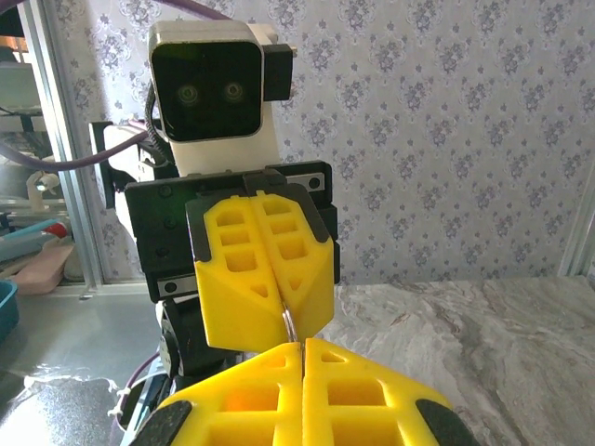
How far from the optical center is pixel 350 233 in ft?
2.42

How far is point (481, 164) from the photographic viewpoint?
0.71 meters

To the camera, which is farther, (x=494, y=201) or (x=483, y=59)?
(x=494, y=201)

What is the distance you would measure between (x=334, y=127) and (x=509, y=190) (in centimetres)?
39.2

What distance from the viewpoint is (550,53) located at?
647 millimetres

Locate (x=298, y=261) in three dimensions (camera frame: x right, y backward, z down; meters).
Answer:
(0.000, -0.126, 0.013)

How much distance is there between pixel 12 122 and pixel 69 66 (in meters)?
0.22

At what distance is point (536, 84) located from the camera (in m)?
0.67

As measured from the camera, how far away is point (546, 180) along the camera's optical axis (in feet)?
2.42

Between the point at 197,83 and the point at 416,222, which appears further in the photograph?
the point at 416,222

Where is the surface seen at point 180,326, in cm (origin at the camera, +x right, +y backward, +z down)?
(-12.4, -38.0, 10.9)

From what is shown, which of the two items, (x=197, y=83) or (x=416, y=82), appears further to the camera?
(x=416, y=82)

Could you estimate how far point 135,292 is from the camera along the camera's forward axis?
0.69 meters

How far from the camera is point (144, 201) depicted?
6.20 inches

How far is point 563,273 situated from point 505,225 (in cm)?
20.4

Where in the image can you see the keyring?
(290, 326)

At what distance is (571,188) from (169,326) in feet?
2.67

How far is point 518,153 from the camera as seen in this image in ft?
2.33
